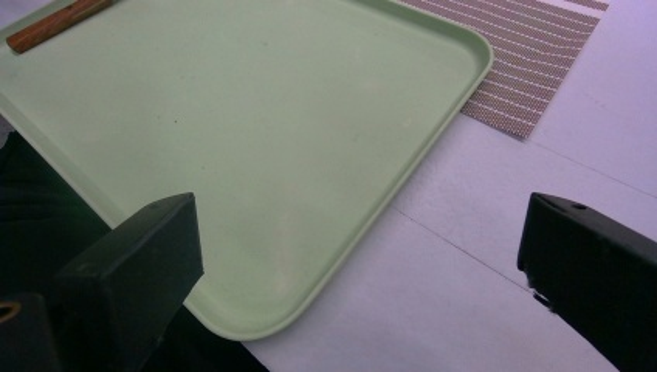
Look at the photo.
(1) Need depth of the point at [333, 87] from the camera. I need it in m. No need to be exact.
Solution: 0.25 m
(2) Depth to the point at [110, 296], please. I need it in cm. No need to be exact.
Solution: 6 cm
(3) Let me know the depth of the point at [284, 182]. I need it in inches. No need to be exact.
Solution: 8 in
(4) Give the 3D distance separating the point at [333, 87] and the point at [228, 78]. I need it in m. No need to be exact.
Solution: 0.08 m
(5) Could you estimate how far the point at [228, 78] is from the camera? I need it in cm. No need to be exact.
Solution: 26 cm
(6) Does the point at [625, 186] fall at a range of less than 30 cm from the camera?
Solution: yep
